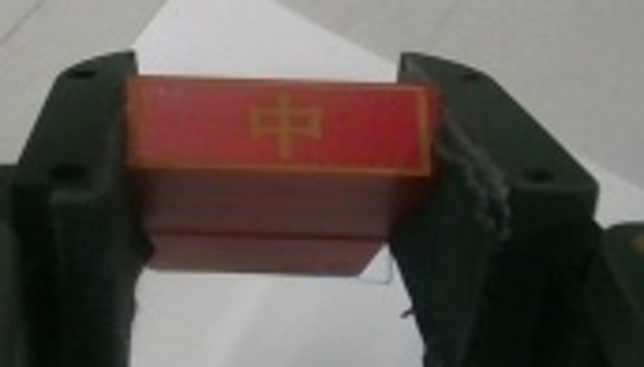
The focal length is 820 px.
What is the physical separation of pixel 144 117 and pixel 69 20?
12.2cm

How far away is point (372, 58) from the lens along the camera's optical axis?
214mm

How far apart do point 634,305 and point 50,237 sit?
0.06 metres

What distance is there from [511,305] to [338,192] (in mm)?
25

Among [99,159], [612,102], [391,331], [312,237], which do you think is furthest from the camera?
[612,102]

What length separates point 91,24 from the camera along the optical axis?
0.21 meters

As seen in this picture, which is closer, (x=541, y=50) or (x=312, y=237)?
(x=312, y=237)

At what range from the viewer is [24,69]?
0.20 metres

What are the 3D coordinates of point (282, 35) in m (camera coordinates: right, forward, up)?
(-0.011, 0.212, 0.038)

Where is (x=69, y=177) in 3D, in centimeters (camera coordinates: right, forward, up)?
(-2.6, 8.2, 0.1)

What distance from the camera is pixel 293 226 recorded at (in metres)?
0.11

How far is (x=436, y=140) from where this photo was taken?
0.10 meters

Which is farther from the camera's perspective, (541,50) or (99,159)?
(541,50)

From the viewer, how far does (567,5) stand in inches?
9.21

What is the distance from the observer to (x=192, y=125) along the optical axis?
9.7cm

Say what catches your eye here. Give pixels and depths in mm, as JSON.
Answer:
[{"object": "red block", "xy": [278, 147], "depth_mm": 98}]

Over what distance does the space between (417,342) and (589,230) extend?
9.8 cm

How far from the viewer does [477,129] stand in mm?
95
